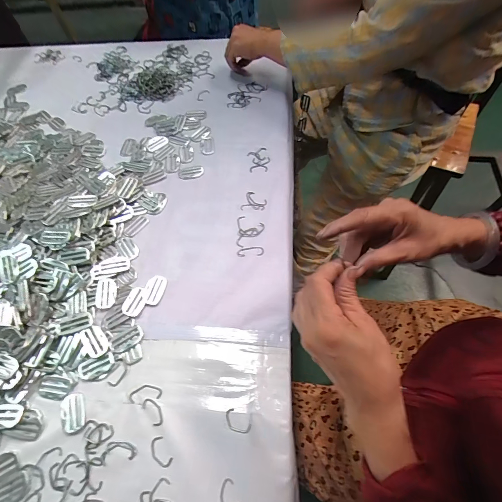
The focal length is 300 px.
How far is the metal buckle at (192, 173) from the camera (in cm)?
56.9
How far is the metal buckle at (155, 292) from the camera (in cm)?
45.7
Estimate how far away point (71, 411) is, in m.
0.382
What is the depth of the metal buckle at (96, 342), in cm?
42.0
